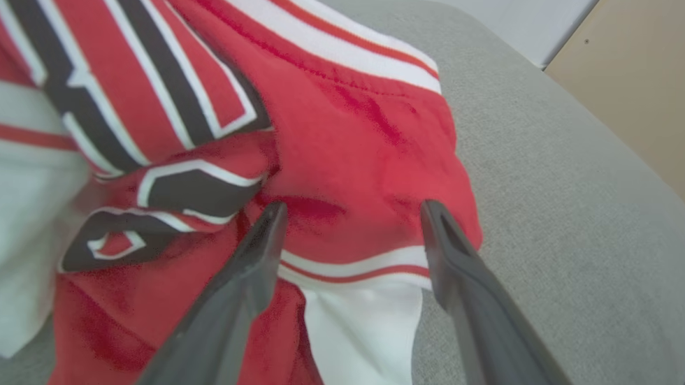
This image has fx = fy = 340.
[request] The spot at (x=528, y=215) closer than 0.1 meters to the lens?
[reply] No.
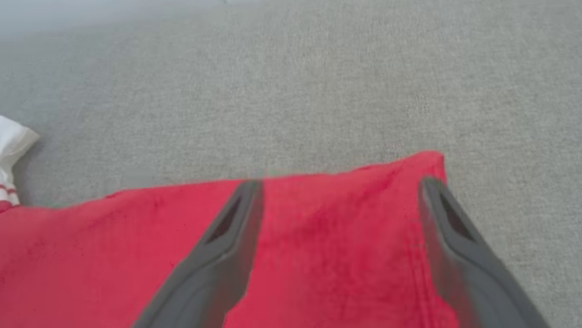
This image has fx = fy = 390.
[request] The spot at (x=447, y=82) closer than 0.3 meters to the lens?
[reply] Yes.
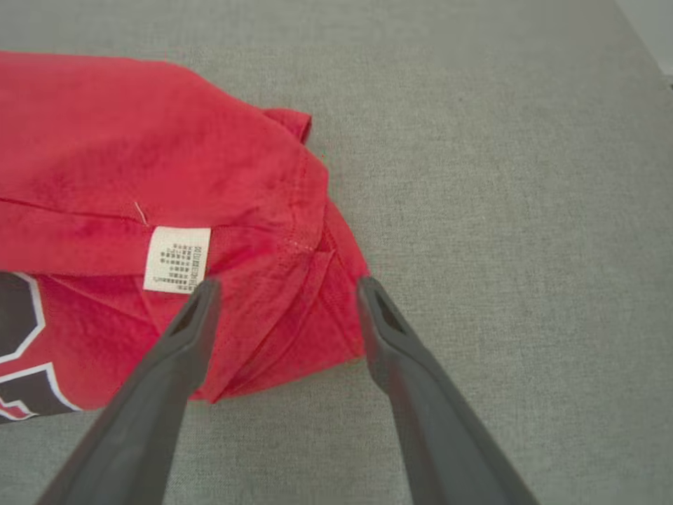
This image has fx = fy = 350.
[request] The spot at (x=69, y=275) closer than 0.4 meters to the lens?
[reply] Yes.
